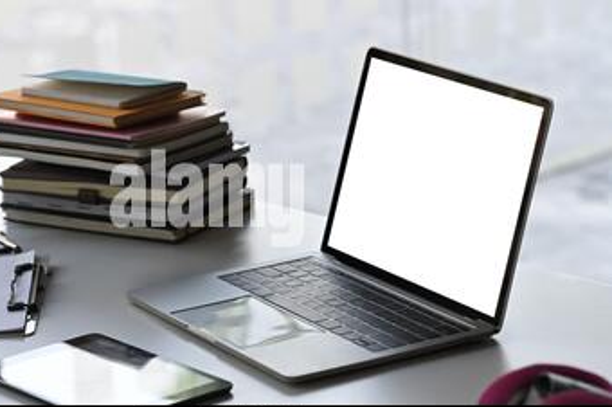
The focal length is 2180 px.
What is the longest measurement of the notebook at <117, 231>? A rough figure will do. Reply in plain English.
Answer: Roughly 0.2 metres at its longest.
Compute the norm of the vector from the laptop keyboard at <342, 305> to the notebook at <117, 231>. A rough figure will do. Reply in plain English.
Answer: Close to 0.3 metres.
